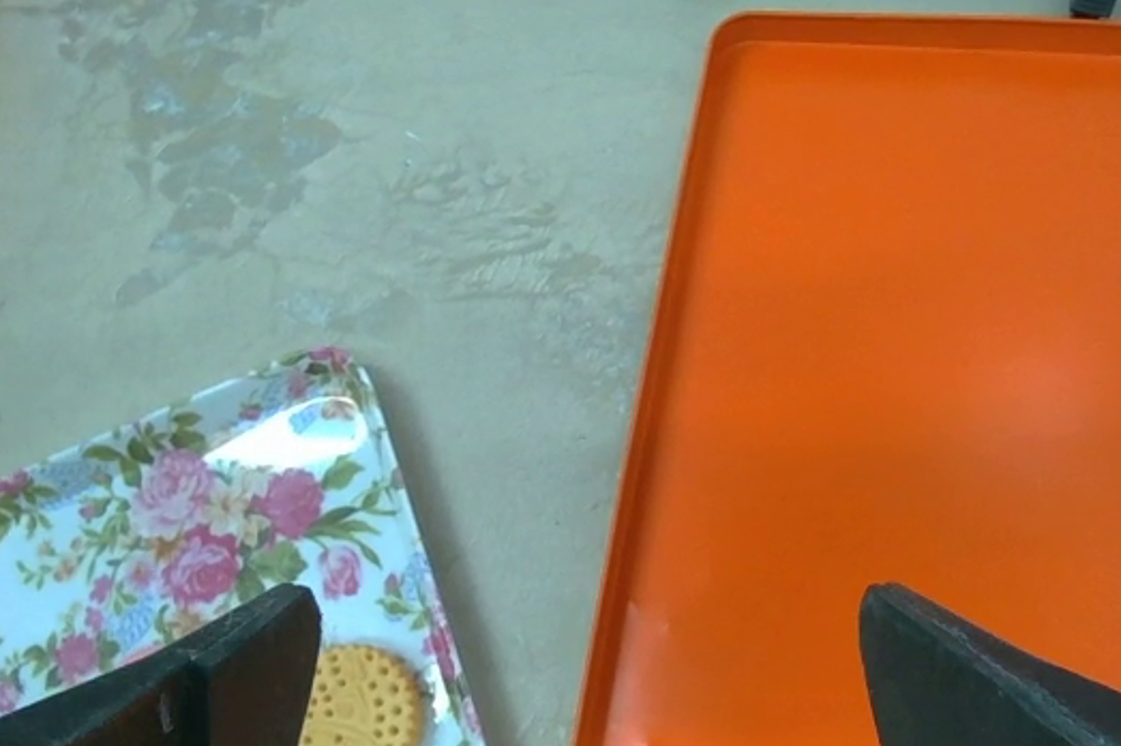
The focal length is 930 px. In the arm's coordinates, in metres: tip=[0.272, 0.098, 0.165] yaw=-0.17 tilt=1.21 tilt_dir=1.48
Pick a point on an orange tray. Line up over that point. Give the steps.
Orange tray: pixel (974, 408)
Spot straight below the gripper: (686, 702)
Offset right in the image ≈ 0.098 m
Offset up in the image ≈ 0.093 m
Image right, in the arm's axes = (cos(yaw), sin(yaw)) = (cos(-0.17), sin(-0.17)) = (0.986, -0.169)
Image up, in the arm's axes = (-sin(yaw), cos(yaw)) = (0.169, 0.986)
Move = offset right × image right + offset up × image up = 0.098 × (0.986, -0.169) + 0.093 × (0.169, 0.986) = (0.112, 0.075) m
Target = tip + move = (0.272, 0.098) + (0.112, 0.075) = (0.384, 0.173) m
Length of the move = √(0.112² + 0.075²) = 0.135 m
Lined up already (within 0.02 m)? 0.135 ≥ 0.02, so no
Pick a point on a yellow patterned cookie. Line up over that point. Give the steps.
Yellow patterned cookie: pixel (367, 712)
Spot straight below the gripper: (686, 702)
Offset right in the image ≈ -0.100 m
Offset up in the image ≈ -0.003 m
Image right, in the arm's axes = (cos(yaw), sin(yaw)) = (cos(-0.17), sin(-0.17)) = (0.986, -0.169)
Image up, in the arm's axes = (-sin(yaw), cos(yaw)) = (0.169, 0.986)
Move = offset right × image right + offset up × image up = -0.100 × (0.986, -0.169) + (-0.003) × (0.169, 0.986) = (-0.099, 0.014) m
Target = tip + move = (0.272, 0.098) + (-0.099, 0.014) = (0.173, 0.112) m
Length of the move = √((-0.099)² + 0.014²) = 0.100 m
Lined up already (within 0.02 m)? 0.100 ≥ 0.02, so no
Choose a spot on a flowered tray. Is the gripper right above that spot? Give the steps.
Flowered tray: pixel (46, 577)
Spot straight below the gripper: (686, 702)
Offset right in the image ≈ -0.235 m
Offset up in the image ≈ 0.048 m
Image right, in the arm's axes = (cos(yaw), sin(yaw)) = (cos(-0.17), sin(-0.17)) = (0.986, -0.169)
Image up, in the arm's axes = (-sin(yaw), cos(yaw)) = (0.169, 0.986)
Move = offset right × image right + offset up × image up = -0.235 × (0.986, -0.169) + 0.048 × (0.169, 0.986) = (-0.224, 0.087) m
Target = tip + move = (0.272, 0.098) + (-0.224, 0.087) = (0.048, 0.185) m
Length of the move = √((-0.224)² + 0.087²) = 0.240 m
Lined up (within 0.02 m)? 0.240 ≥ 0.02, so no
